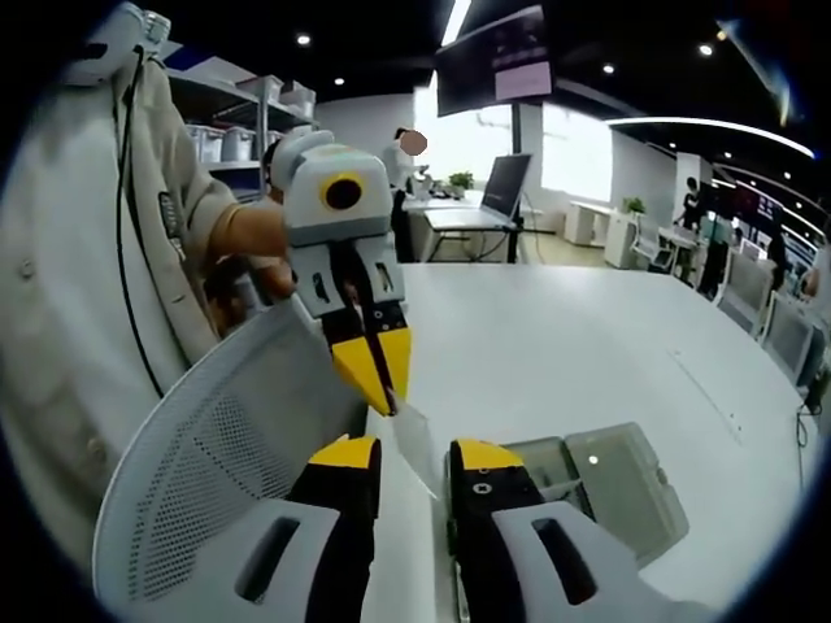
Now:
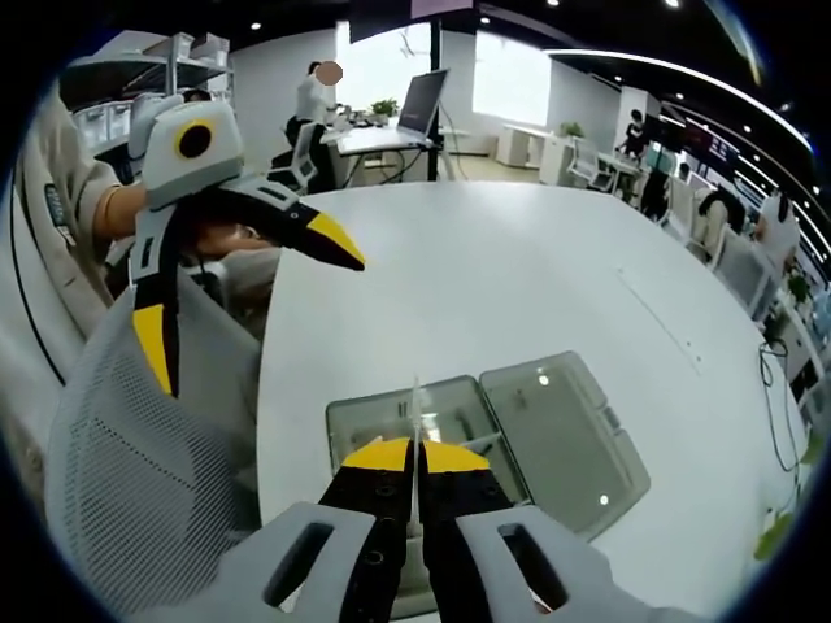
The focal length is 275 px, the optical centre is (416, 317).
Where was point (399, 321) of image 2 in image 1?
[493, 390]
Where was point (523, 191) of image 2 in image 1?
[594, 276]
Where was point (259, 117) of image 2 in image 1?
hidden
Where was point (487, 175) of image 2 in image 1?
[557, 256]
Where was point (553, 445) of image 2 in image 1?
[615, 495]
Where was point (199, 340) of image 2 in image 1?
[316, 379]
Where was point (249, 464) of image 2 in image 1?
hidden
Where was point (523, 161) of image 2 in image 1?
[589, 239]
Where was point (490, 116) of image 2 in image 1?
[557, 191]
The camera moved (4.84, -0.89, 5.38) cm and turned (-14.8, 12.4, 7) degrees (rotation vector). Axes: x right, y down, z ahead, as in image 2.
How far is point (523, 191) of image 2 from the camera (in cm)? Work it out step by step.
In image 1: (594, 276)
Lens distortion: too large to triangulate
Depth ≈ 69.6 cm
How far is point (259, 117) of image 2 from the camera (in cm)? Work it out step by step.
In image 1: hidden, so can't triangulate
Depth ≈ 276.5 cm
